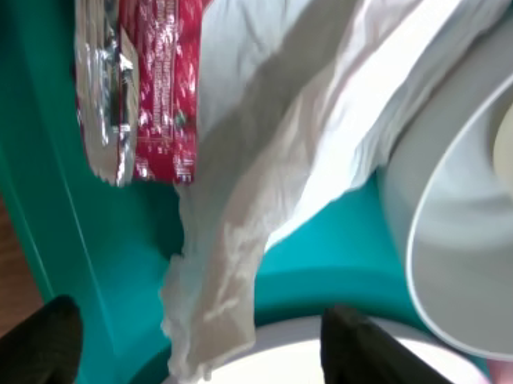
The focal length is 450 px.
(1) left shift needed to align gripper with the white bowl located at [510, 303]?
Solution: no
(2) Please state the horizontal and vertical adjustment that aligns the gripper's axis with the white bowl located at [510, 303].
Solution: 11.2 cm to the right, then 4.5 cm down
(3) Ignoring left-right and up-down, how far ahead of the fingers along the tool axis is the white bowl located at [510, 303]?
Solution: about 5.1 cm
